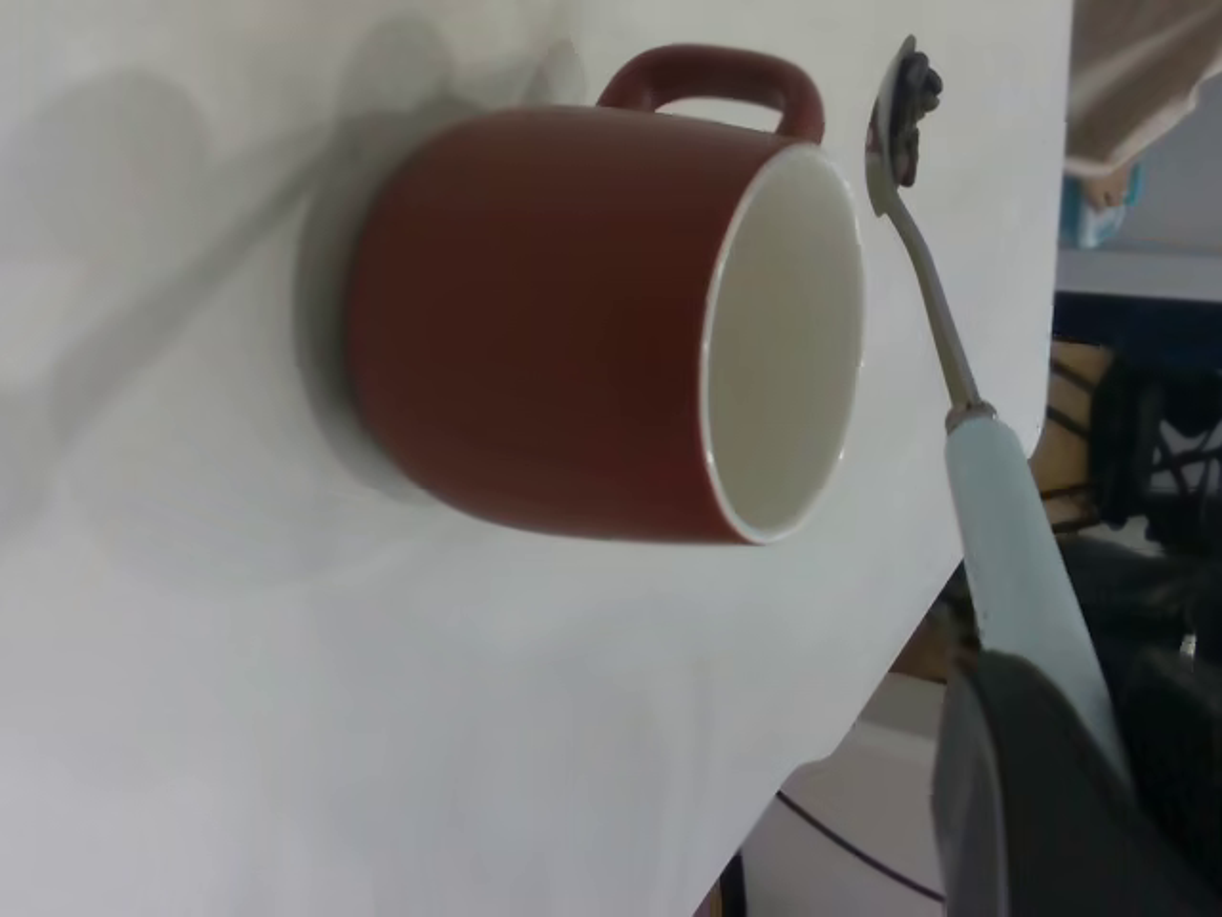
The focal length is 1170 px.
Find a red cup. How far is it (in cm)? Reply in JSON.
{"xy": [604, 316], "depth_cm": 21.4}
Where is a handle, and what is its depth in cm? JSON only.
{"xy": [669, 75], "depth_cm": 29.2}
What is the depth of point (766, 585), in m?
0.48
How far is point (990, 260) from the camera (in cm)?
68.9
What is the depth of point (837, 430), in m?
0.27
